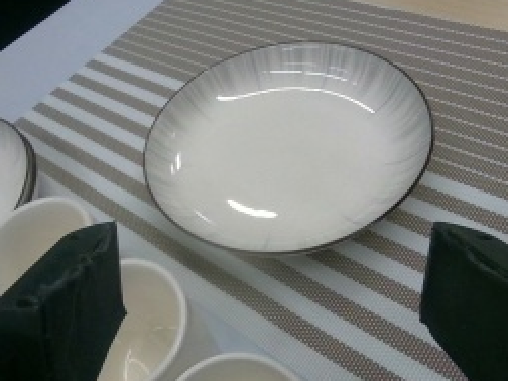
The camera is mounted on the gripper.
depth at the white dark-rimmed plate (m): 0.311
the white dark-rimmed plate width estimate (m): 0.179
